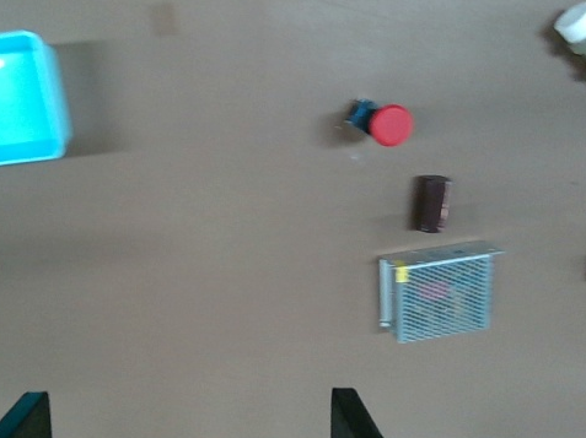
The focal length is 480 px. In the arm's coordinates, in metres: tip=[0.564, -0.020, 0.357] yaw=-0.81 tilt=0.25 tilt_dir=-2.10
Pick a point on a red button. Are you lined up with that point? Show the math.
Red button: at (393, 120)
Spot straight below the gripper: (189, 172)
Offset right in the image ≈ 0.185 m
Offset up in the image ≈ 0.058 m
Image right, in the arm's axes = (cos(yaw), sin(yaw)) = (cos(-0.81), sin(-0.81)) = (0.689, -0.724)
Image up, in the arm's axes = (-sin(yaw), cos(yaw)) = (0.724, 0.689)
Move = offset right × image right + offset up × image up = 0.185 × (0.689, -0.724) + 0.058 × (0.724, 0.689) = (0.169, -0.094) m
Goal = tip + move = (0.564, -0.020) + (0.169, -0.094) = (0.733, -0.114) m
Distance to move = √(0.169² + (-0.094)²) = 0.193 m
Lined up (within 0.02 m)? 0.193 ≥ 0.02, so no
